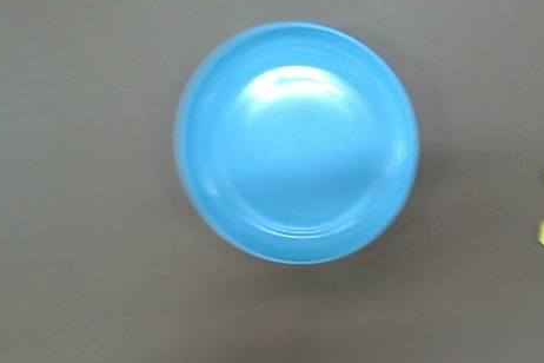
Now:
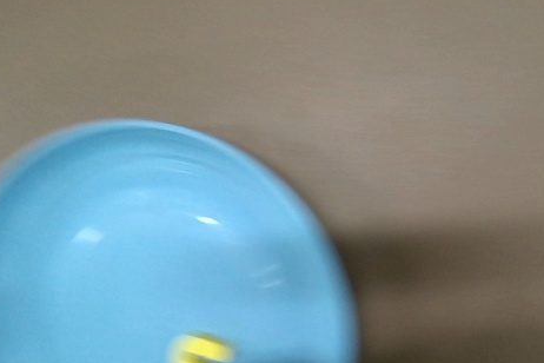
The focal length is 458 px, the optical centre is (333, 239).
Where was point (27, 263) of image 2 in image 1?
[217, 115]
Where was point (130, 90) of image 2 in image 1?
[275, 3]
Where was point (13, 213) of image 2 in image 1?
[212, 83]
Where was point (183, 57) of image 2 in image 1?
out of view
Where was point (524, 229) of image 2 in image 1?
[506, 84]
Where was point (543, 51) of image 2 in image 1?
out of view
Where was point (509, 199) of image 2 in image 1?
[498, 67]
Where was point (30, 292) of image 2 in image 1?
[218, 134]
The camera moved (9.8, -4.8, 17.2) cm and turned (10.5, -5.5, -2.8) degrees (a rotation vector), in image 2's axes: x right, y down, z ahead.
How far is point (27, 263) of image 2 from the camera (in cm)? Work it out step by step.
Match in image 1: (217, 115)
Lens distortion: small
Corrected for the turn = (217, 115) rotated by (-10.5, 5.5, 2.8) degrees = (270, 199)
Shift in x = 270 − 27 = 243 px
Pixels from centre = 270 − 333 = -63 px
Depth = (focal length × move right − pixels from centre × move ahead) ÷ shift = (458 × 9.8 − (-63) × 17.2) ÷ 243 = (4488.4 − (-1083.6)) ÷ 243 = 5572 ÷ 243 = 22.9 cm
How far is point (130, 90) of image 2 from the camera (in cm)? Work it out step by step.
Match in image 1: (275, 3)
Lens distortion: small
Corrected for the turn = (275, 3) rotated by (-10.5, 5.5, 2.8) degrees = (331, 101)
Shift in x = 331 − 130 = 201 px
Pixels from centre = 331 − 333 = -2 px
Depth = (focal length × move right − pixels from centre × move ahead) ÷ shift = (458 × 9.8 − (-2) × 17.2) ÷ 201 = (4488.4 − (-34.4)) ÷ 201 = 4522.8 ÷ 201 = 22.5 cm
